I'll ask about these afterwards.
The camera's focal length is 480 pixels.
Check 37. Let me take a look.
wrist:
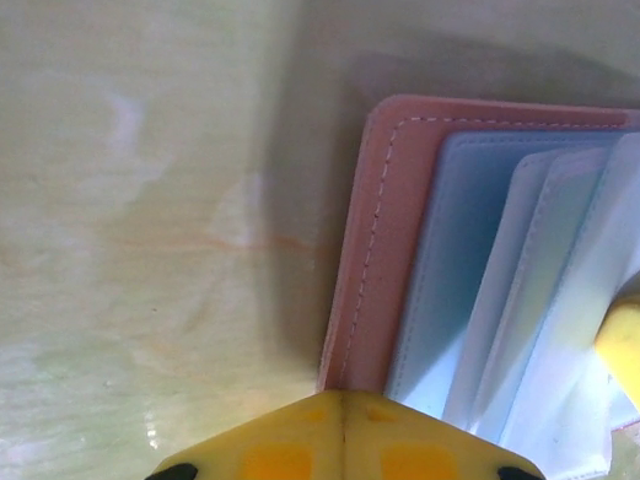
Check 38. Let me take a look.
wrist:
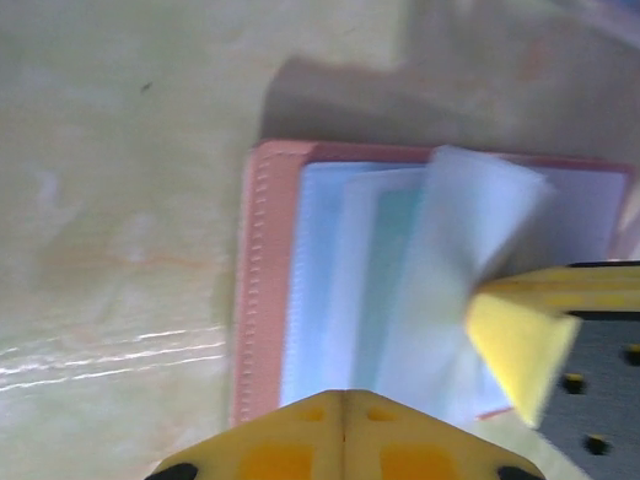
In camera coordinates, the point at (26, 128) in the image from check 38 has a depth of ninety-five millimetres.
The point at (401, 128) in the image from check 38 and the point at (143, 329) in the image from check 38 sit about eighty-seven millimetres from each other.
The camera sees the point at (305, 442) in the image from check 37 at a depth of seventy-two millimetres.
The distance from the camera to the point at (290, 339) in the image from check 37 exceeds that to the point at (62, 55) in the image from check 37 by thirty-two millimetres.
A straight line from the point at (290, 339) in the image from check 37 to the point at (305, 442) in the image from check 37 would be nineteen millimetres long.
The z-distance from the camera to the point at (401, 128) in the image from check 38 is one hundred thirty-six millimetres.
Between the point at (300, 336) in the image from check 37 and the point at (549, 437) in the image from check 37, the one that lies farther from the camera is the point at (549, 437) in the image from check 37.
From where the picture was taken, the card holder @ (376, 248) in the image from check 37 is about eighty-two millimetres away.
